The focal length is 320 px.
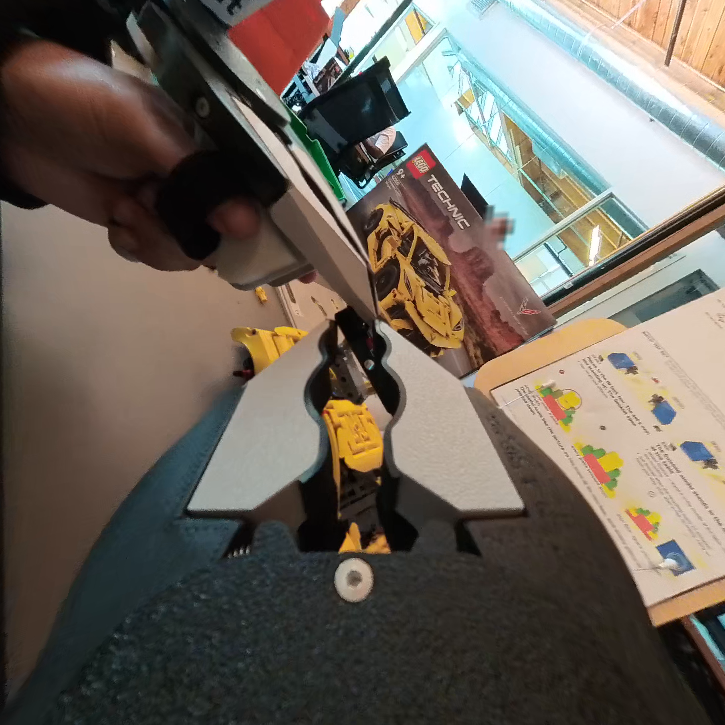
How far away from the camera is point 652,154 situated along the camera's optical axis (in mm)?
3052

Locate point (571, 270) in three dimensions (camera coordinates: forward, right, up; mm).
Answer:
(3897, 2528, 1133)

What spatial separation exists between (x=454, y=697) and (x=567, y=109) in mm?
5061

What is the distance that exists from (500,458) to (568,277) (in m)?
4.661

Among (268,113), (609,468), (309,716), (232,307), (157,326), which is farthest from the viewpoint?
(609,468)

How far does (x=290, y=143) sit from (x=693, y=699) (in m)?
0.215

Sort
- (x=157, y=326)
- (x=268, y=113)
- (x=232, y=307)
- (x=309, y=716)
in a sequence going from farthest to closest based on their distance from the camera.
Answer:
(x=232, y=307) > (x=157, y=326) > (x=268, y=113) > (x=309, y=716)

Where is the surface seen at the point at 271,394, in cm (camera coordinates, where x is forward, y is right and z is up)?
(9.2, -2.6, -0.9)

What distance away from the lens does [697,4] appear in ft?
8.604

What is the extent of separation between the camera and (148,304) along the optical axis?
10.07 inches

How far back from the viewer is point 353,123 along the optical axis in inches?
63.77

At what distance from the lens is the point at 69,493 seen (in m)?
0.161

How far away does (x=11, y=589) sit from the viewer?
0.432ft

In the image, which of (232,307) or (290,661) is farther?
(232,307)

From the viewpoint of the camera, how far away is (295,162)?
0.144m

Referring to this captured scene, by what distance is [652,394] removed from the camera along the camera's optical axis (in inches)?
16.93

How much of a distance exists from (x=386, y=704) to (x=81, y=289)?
282 mm

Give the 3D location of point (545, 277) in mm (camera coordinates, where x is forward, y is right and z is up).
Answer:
(4012, 2270, 1072)

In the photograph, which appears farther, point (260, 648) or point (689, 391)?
point (689, 391)

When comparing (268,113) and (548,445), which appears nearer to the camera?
(268,113)

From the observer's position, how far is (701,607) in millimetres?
354

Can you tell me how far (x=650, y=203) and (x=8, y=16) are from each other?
4286 mm

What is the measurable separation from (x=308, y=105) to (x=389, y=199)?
128.9 cm
